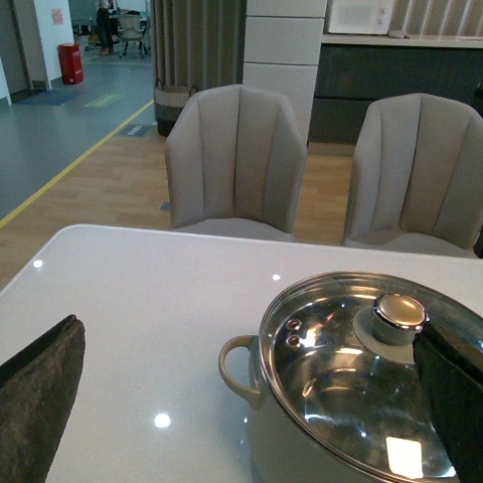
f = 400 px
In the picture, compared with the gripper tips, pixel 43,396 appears lower.
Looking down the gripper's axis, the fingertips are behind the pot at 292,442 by 0.121 m.
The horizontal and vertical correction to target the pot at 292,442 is 0.056 m right and 0.223 m down.
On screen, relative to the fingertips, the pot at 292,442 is lower.
